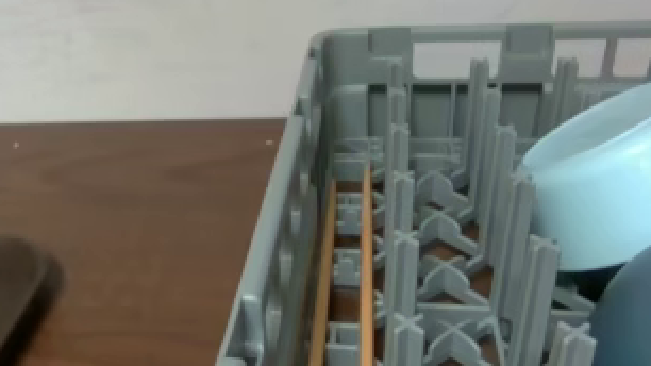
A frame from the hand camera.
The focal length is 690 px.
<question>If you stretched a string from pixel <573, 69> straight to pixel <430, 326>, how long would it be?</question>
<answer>23.8 cm</answer>
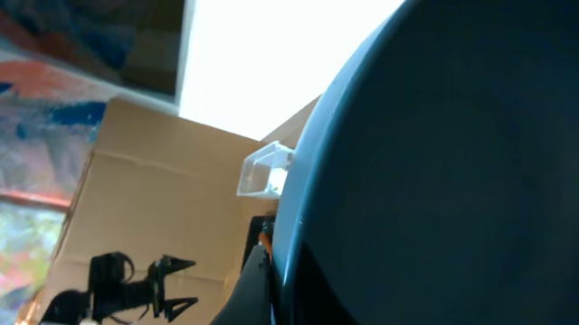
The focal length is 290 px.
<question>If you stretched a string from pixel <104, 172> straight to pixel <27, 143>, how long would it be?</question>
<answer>25.5 cm</answer>
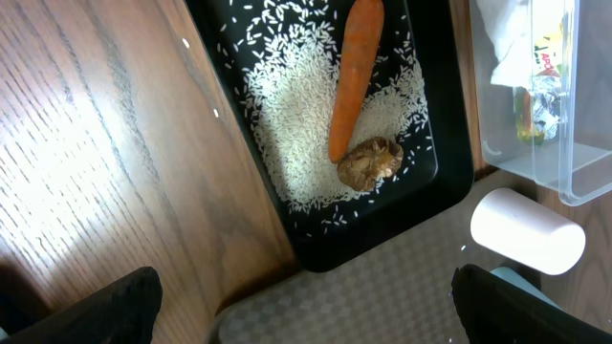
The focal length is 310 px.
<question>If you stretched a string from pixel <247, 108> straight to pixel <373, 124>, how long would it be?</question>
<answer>11.6 cm</answer>
